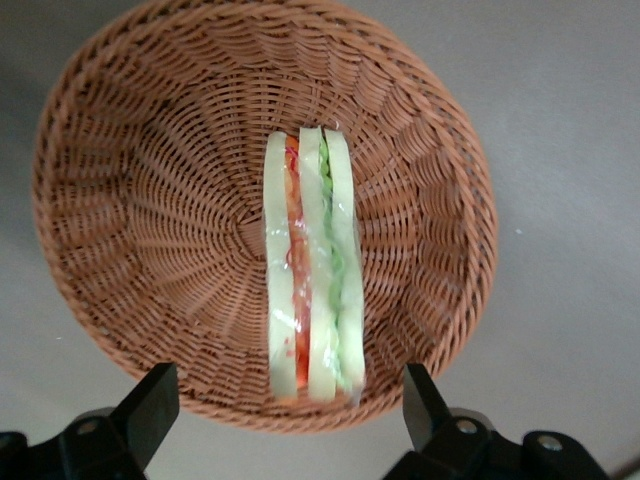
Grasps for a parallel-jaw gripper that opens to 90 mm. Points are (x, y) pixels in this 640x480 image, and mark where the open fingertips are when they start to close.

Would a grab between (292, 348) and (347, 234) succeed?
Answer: No

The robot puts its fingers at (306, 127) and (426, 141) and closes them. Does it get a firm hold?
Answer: No

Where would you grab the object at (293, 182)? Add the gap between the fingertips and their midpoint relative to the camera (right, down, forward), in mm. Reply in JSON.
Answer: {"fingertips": [[250, 284], [387, 298]], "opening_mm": 72, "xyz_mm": [-3, 24, 203]}

